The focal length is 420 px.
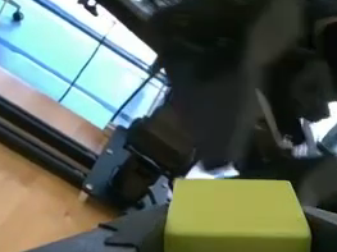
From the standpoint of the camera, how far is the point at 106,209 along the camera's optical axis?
0.61 meters

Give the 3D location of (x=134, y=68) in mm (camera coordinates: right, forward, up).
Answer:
(-224, 2808, 376)

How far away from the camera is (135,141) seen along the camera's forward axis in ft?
1.87

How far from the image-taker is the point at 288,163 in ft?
0.66

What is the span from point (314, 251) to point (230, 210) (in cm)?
2.1

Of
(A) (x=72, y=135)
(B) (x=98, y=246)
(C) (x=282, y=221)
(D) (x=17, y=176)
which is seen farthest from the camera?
(A) (x=72, y=135)

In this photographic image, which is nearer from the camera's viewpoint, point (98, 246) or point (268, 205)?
point (98, 246)

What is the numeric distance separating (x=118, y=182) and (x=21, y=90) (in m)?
0.24

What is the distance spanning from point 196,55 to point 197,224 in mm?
96

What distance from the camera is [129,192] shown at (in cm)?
60.1

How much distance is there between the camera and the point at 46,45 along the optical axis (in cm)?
237.6

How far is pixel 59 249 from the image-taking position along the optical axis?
63 millimetres

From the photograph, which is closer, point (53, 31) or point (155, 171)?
point (155, 171)

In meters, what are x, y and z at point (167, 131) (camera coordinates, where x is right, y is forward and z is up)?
(-0.001, 0.559, -0.008)

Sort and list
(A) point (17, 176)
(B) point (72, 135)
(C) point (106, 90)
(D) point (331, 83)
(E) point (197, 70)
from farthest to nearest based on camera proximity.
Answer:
1. (C) point (106, 90)
2. (B) point (72, 135)
3. (A) point (17, 176)
4. (D) point (331, 83)
5. (E) point (197, 70)

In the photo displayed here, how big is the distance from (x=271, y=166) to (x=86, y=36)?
272.5 centimetres

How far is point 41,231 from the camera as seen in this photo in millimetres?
512

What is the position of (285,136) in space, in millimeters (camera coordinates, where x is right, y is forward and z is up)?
(61, 215, -5)

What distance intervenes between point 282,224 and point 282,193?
0.02m

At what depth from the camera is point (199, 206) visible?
0.10 meters

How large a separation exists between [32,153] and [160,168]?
18.0 centimetres

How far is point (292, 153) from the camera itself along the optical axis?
0.21 metres

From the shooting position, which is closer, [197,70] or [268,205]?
[268,205]
